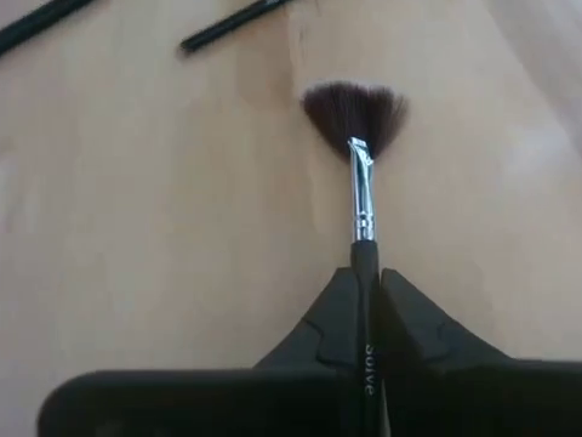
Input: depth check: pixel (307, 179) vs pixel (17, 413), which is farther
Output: Pixel (307, 179).
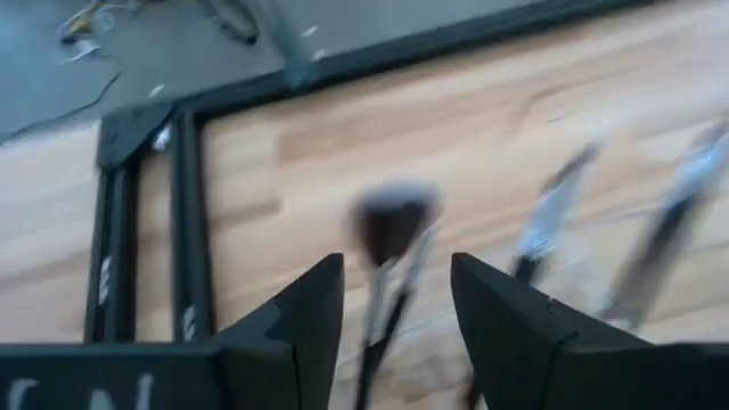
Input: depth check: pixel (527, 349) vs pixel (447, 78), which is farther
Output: Pixel (447, 78).
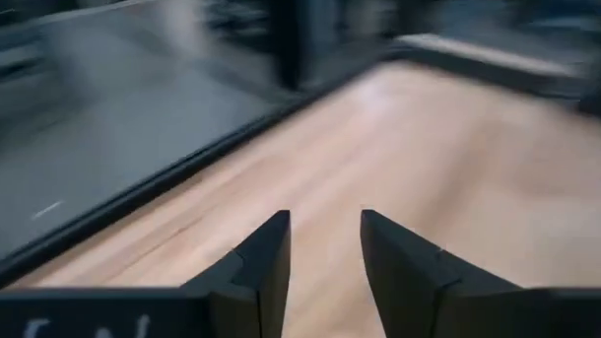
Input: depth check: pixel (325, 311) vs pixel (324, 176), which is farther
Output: Pixel (324, 176).
